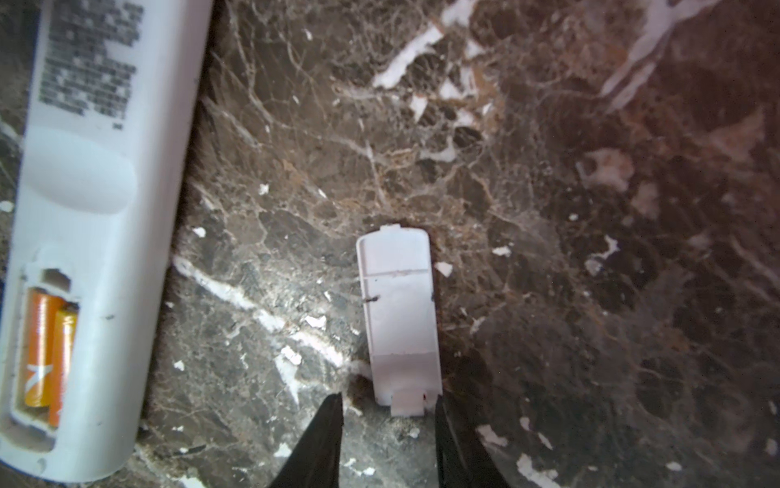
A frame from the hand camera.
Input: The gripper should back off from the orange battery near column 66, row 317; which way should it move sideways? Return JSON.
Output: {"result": "right"}
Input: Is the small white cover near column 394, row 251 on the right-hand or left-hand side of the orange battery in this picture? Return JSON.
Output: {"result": "right"}
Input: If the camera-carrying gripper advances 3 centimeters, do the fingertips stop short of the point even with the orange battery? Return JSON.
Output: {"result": false}
